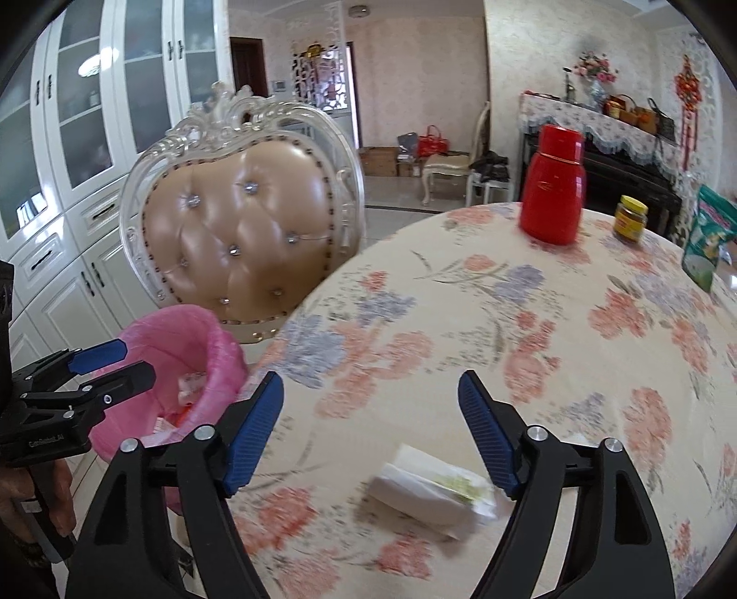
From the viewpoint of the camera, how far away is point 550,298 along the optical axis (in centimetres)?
35.4

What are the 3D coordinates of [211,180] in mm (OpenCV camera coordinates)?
(-302, -236, 443)

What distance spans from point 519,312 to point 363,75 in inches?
166.09

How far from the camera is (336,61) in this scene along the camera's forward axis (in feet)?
7.467

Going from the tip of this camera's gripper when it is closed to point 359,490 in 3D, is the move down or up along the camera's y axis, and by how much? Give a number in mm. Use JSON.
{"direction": "down", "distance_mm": 112}

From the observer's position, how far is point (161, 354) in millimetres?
353

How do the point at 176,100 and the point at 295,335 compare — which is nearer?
the point at 295,335

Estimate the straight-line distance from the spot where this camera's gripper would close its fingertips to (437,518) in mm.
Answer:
119

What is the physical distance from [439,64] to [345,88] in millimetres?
1370

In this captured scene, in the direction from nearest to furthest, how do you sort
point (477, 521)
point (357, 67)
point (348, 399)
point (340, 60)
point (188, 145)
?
point (477, 521)
point (348, 399)
point (188, 145)
point (340, 60)
point (357, 67)

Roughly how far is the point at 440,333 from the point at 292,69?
144.45 inches

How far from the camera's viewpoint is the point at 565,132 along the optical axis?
360 millimetres

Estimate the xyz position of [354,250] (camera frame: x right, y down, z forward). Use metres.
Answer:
(-0.033, -0.110, 0.572)

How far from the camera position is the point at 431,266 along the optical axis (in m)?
0.432

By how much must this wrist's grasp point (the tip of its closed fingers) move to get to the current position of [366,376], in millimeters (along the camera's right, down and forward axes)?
(-5, 36, 154)

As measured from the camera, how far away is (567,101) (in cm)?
142.5

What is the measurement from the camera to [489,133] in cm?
207.6

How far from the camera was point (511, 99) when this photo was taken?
1742 mm

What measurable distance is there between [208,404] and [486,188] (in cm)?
236.4

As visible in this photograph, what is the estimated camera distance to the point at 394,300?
1.229 ft

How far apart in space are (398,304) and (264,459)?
0.805 feet

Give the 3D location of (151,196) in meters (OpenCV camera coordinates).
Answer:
(-0.454, -0.223, 0.429)

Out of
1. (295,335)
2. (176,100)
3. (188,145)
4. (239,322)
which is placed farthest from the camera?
(176,100)

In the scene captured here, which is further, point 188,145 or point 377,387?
point 188,145

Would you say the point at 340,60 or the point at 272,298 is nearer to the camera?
the point at 272,298

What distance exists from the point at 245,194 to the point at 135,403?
0.414 m

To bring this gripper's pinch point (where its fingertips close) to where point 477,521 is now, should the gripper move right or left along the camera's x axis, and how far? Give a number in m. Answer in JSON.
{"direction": "right", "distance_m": 0.067}
